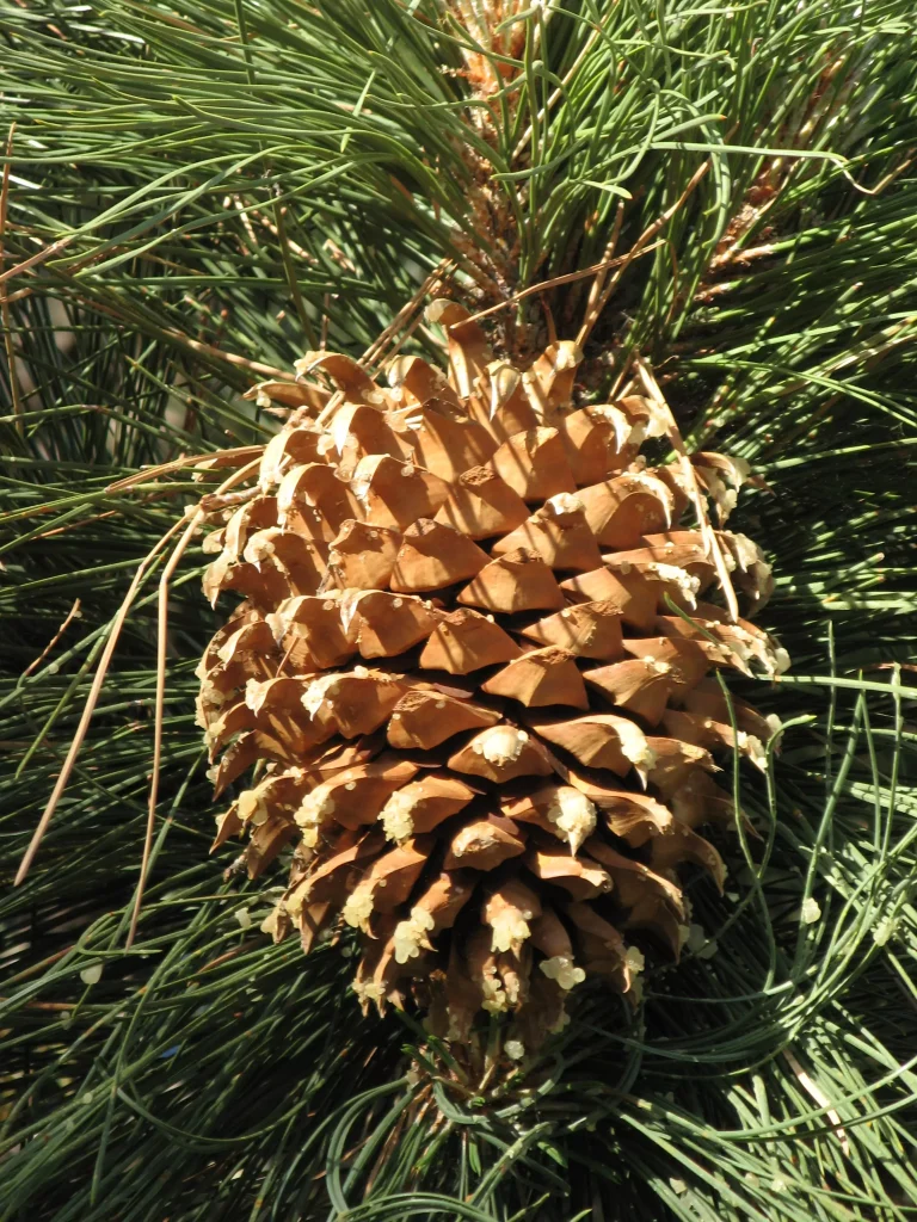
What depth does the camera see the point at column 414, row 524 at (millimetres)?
570 mm
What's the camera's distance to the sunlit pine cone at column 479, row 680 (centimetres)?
58.3 cm
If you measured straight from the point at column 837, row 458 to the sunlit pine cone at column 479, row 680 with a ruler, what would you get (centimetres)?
17.4 cm
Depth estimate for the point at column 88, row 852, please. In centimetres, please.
66.6 cm
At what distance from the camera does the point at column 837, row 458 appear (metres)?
0.671 m
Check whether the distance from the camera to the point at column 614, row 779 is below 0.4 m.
No
